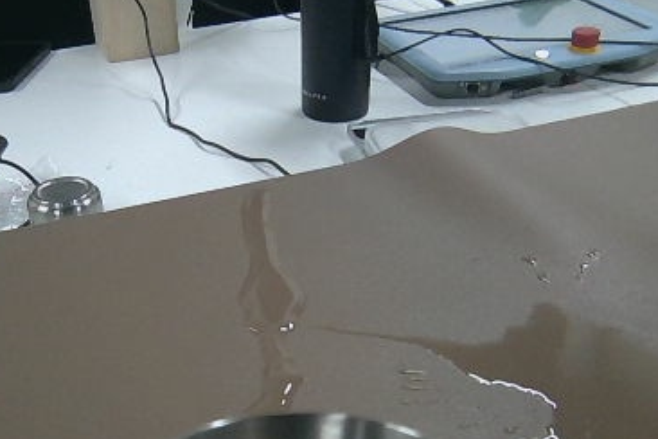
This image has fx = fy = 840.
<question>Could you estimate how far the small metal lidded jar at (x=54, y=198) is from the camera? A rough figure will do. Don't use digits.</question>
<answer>sixty-three centimetres</answer>
